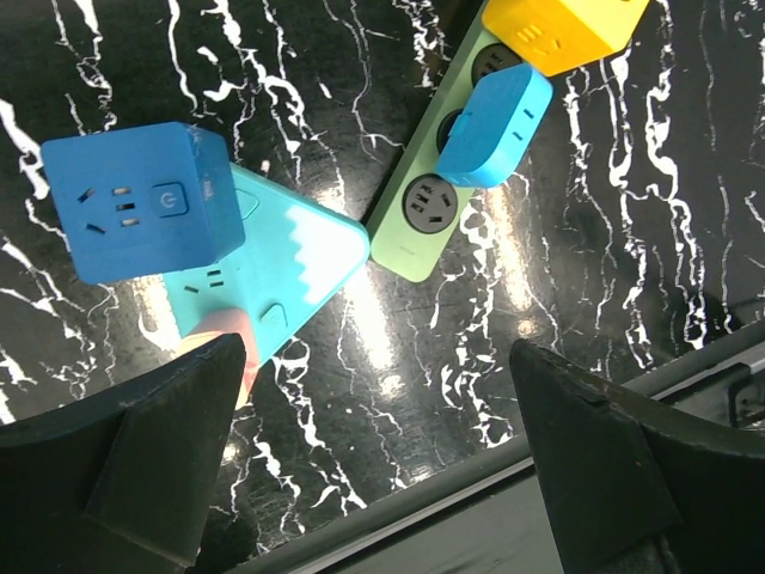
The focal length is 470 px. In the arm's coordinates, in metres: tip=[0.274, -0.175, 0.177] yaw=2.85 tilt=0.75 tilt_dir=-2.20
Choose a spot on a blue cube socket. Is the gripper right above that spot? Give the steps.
Blue cube socket: at (138, 199)
Where the gripper would land: (315, 290)
Gap right in the picture ≈ -0.080 m
Gap up in the picture ≈ 0.048 m
Picture right, in the arm's axes = (cos(yaw), sin(yaw)) = (cos(2.85), sin(2.85)) = (-0.958, 0.287)
Picture up, in the arm's axes = (-sin(yaw), cos(yaw)) = (-0.287, -0.958)
Move = gap right × picture right + gap up × picture up = -0.080 × (-0.958, 0.287) + 0.048 × (-0.287, -0.958) = (0.063, -0.069) m
New position = tip + move = (0.274, -0.175) + (0.063, -0.069) = (0.337, -0.244) m
Distance to move = √(0.063² + (-0.069)²) = 0.093 m
Lined up (within 0.02 m)? 0.093 ≥ 0.02, so no
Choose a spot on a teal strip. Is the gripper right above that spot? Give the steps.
Teal strip: at (299, 264)
Where the gripper would land: (315, 290)
Gap right in the picture ≈ -0.010 m
Gap up in the picture ≈ 0.015 m
Picture right, in the arm's axes = (cos(yaw), sin(yaw)) = (cos(2.85), sin(2.85)) = (-0.958, 0.287)
Picture up, in the arm's axes = (-sin(yaw), cos(yaw)) = (-0.287, -0.958)
Move = gap right × picture right + gap up × picture up = -0.010 × (-0.958, 0.287) + 0.015 × (-0.287, -0.958) = (0.005, -0.017) m
New position = tip + move = (0.274, -0.175) + (0.005, -0.017) = (0.279, -0.192) m
Distance to move = √(0.005² + (-0.017)²) = 0.018 m
Lined up (within 0.02 m)? 0.018 < 0.02, so yes
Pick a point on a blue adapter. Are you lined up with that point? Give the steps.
Blue adapter: at (502, 127)
Where the gripper would land: (315, 290)
Gap right in the picture ≈ 0.086 m
Gap up in the picture ≈ 0.086 m
Picture right, in the arm's axes = (cos(yaw), sin(yaw)) = (cos(2.85), sin(2.85)) = (-0.958, 0.287)
Picture up, in the arm's axes = (-sin(yaw), cos(yaw)) = (-0.287, -0.958)
Move = gap right × picture right + gap up × picture up = 0.086 × (-0.958, 0.287) + 0.086 × (-0.287, -0.958) = (-0.107, -0.058) m
New position = tip + move = (0.274, -0.175) + (-0.107, -0.058) = (0.167, -0.233) m
Distance to move = √((-0.107)² + (-0.058)²) = 0.122 m
Lined up (within 0.02 m)? 0.122 ≥ 0.02, so no
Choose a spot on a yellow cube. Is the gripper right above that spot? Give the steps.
Yellow cube: at (562, 30)
Where the gripper would land: (315, 290)
Gap right in the picture ≈ 0.124 m
Gap up in the picture ≈ 0.140 m
Picture right, in the arm's axes = (cos(yaw), sin(yaw)) = (cos(2.85), sin(2.85)) = (-0.958, 0.287)
Picture up, in the arm's axes = (-sin(yaw), cos(yaw)) = (-0.287, -0.958)
Move = gap right × picture right + gap up × picture up = 0.124 × (-0.958, 0.287) + 0.140 × (-0.287, -0.958) = (-0.159, -0.099) m
New position = tip + move = (0.274, -0.175) + (-0.159, -0.099) = (0.115, -0.274) m
Distance to move = √((-0.159)² + (-0.099)²) = 0.187 m
Lined up (within 0.02 m)? 0.187 ≥ 0.02, so no
